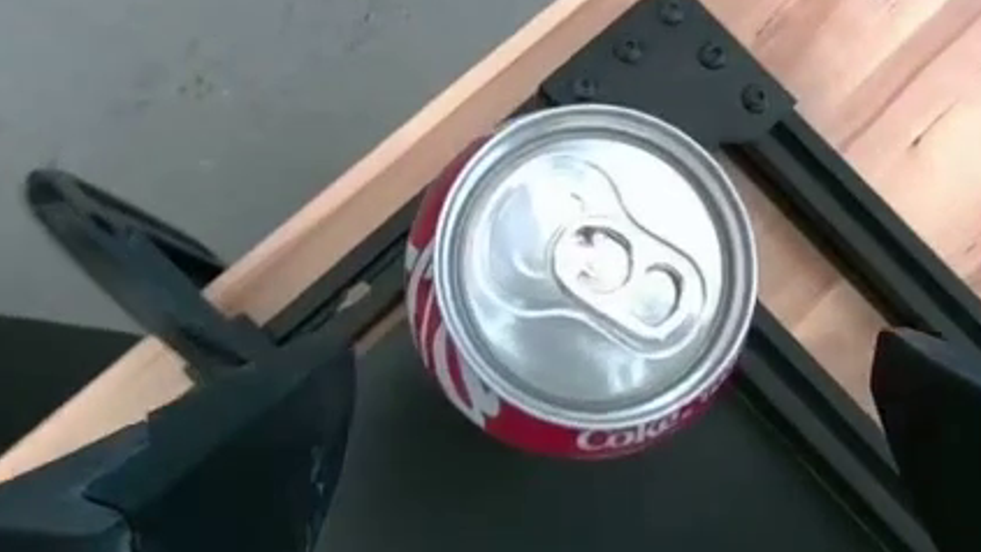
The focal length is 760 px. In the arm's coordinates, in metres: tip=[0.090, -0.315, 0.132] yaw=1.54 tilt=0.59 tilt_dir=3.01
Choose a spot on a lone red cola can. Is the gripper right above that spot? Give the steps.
Lone red cola can: at (587, 304)
Spot straight below the gripper: (602, 367)
Error right in the picture ≈ -0.002 m
Error up in the picture ≈ 0.010 m
Picture right, in the arm's axes = (cos(yaw), sin(yaw)) = (cos(1.54), sin(1.54)) = (0.031, 1.000)
Picture up, in the arm's axes = (-sin(yaw), cos(yaw)) = (-1.000, 0.031)
Move = error right × picture right + error up × picture up = -0.002 × (0.031, 1.000) + 0.010 × (-1.000, 0.031) = (-0.010, -0.002) m
New position = tip + move = (0.090, -0.315) + (-0.010, -0.002) = (0.080, -0.317) m
Length of the move = √((-0.010)² + (-0.002)²) = 0.010 m
Lined up (within 0.02 m)? 0.010 < 0.02, so yes
